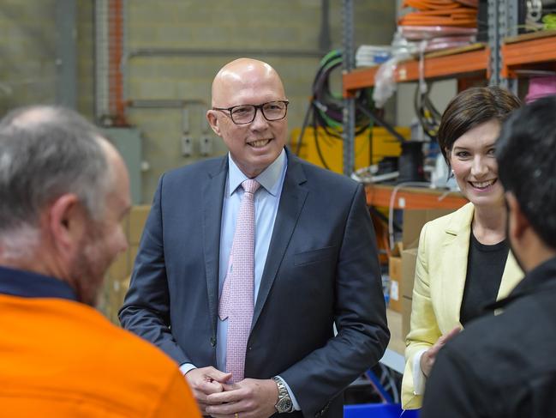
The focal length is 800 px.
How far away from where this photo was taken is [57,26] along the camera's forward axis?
6.36m

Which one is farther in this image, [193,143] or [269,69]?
[193,143]

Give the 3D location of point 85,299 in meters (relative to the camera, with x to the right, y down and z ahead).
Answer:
(-0.24, 0.11, 1.02)

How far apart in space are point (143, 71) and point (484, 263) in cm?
505

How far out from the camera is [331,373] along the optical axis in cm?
179

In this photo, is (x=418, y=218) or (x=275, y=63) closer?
(x=418, y=218)

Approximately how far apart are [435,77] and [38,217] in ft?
9.56

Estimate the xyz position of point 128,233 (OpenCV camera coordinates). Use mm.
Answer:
(-844, 136, 4547)

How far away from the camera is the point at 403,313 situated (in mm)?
3056

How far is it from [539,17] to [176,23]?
400 cm

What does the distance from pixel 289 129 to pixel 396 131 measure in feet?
5.98

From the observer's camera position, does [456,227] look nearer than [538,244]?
No

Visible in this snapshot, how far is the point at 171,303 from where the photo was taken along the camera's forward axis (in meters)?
1.90

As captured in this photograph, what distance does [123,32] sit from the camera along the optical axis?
6.38 m

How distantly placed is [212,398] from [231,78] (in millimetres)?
739

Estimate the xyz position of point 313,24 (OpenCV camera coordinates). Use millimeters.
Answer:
(298, -1523, 6637)

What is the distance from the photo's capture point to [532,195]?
3.06 feet

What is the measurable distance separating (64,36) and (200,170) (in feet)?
15.7

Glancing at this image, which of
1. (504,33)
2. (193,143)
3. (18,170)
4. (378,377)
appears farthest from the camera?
(193,143)

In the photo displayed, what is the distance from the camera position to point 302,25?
6609 mm

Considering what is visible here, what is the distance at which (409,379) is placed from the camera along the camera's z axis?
1.89 m

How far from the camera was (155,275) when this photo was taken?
191 cm

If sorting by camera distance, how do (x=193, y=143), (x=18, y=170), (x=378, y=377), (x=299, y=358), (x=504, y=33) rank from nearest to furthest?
1. (x=18, y=170)
2. (x=299, y=358)
3. (x=504, y=33)
4. (x=378, y=377)
5. (x=193, y=143)
